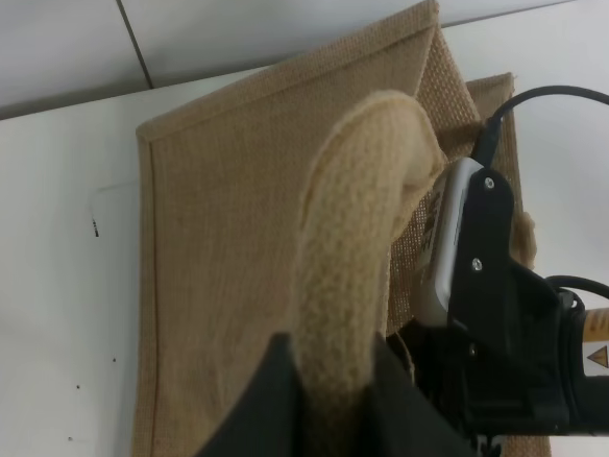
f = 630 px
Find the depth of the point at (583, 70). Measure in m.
0.542 meters
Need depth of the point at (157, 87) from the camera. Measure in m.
0.537 meters
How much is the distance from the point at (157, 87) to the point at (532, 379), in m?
0.400 meters
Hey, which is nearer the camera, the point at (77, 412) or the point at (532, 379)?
the point at (532, 379)
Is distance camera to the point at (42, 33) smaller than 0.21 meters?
no
